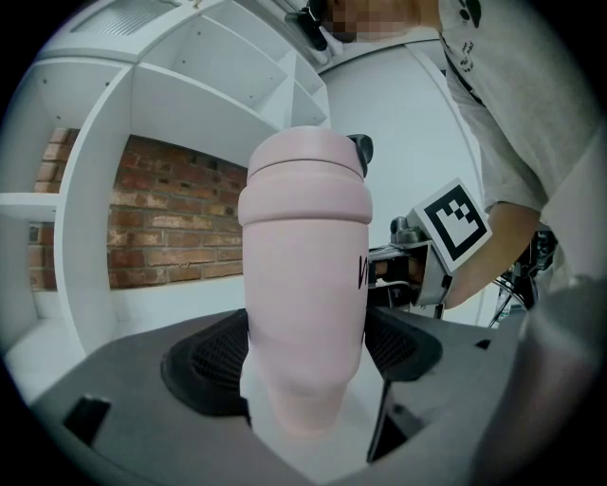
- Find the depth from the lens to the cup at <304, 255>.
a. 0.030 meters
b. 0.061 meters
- b
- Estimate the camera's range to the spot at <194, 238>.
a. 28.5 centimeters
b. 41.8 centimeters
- b
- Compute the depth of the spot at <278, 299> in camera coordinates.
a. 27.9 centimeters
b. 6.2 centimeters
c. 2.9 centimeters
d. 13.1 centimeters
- b
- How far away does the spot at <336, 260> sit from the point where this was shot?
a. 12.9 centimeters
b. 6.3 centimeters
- b
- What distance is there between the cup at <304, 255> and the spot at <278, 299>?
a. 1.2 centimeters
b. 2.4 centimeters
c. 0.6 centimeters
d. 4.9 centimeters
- b
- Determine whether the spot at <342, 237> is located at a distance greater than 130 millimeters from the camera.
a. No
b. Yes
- a
